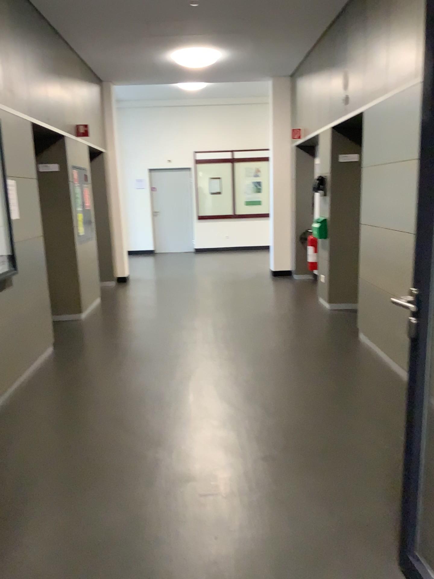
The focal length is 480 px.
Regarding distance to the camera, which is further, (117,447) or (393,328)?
(393,328)

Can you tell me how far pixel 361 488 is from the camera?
2.33 m

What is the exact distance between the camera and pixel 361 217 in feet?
14.5

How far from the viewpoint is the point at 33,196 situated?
13.4ft

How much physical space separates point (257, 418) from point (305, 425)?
303 mm

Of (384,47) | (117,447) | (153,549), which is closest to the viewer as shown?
(153,549)

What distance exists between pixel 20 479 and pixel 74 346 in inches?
86.6

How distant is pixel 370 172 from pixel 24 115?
303 centimetres

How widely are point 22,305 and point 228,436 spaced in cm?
210

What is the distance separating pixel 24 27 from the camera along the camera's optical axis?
394 cm

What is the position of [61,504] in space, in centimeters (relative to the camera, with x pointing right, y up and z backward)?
(-74, -102, -227)

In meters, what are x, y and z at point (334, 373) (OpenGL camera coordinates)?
(0.91, -0.67, -3.78)

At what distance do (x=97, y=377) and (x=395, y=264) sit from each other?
246cm

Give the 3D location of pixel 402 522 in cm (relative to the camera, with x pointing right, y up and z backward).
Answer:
(68, -86, -177)

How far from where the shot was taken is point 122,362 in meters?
4.17

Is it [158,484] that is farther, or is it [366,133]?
[366,133]

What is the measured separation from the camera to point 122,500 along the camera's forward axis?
2.29 m

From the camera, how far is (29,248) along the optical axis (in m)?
4.04

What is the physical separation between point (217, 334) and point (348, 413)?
1999 mm

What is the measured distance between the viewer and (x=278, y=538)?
6.57 feet

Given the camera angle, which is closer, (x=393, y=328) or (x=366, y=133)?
(x=393, y=328)

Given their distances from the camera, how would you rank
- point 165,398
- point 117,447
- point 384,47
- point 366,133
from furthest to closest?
point 366,133
point 384,47
point 165,398
point 117,447

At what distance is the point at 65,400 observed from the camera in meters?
3.42
